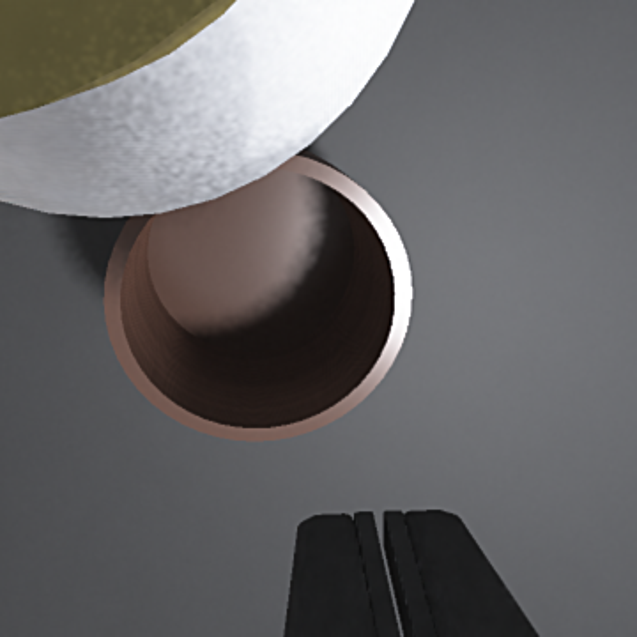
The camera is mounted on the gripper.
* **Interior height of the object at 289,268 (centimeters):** 3 cm
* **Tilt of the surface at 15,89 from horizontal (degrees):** 0 degrees
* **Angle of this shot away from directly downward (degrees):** 22 degrees
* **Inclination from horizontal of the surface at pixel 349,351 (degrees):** 87 degrees
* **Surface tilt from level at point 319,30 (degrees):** 64 degrees
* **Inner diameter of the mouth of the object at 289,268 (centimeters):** 5 cm
